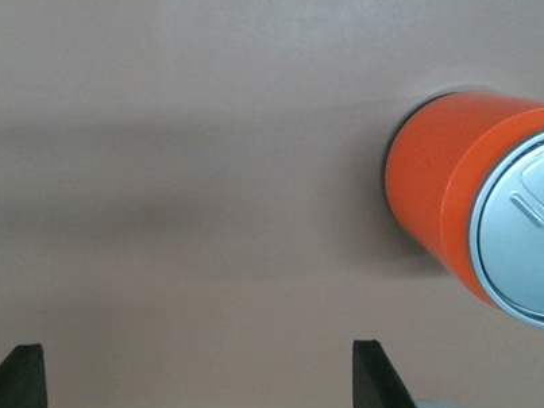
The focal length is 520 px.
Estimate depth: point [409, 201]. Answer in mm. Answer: 524
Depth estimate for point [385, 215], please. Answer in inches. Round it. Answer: 24
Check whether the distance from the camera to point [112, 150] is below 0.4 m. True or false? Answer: False.
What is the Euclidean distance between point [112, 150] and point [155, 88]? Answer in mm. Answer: 87
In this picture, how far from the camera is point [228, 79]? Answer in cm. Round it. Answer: 56
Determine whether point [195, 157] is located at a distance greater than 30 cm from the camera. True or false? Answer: True.
